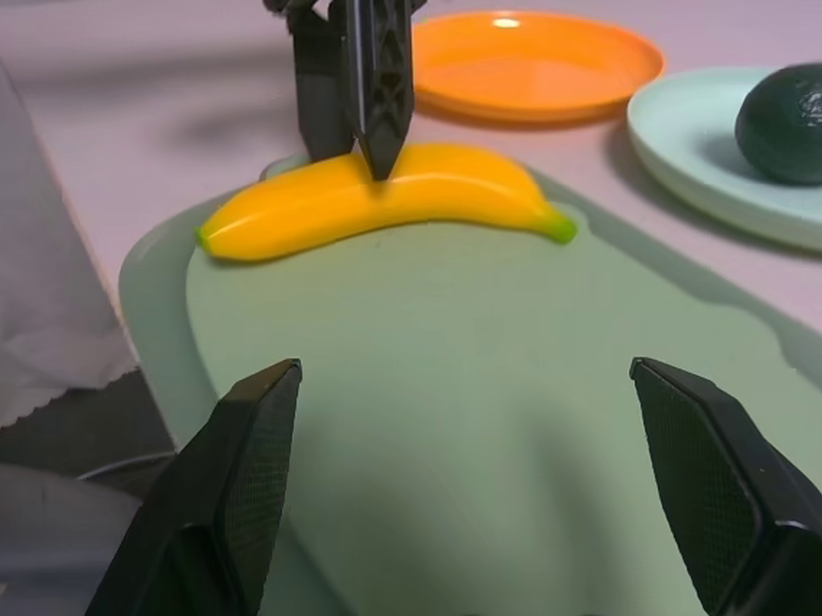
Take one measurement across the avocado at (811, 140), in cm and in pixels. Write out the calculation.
Physical span ~ 5.3 cm
Opposite edges: (811, 64), (811, 184)
Span in pixels = 184 - 64 = 120 px
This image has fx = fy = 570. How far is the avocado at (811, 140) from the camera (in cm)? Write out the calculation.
Distance = focal length * physical span / span in pixels = 570 * 5.3 / 120 = 25.2 cm
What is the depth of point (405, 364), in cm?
20.8
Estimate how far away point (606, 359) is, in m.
0.21
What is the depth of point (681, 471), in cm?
10.2
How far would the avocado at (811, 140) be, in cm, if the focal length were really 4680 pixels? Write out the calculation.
Distance = focal length * physical span / span in pixels = 4680 * 5.3 / 120 = 206.7 cm
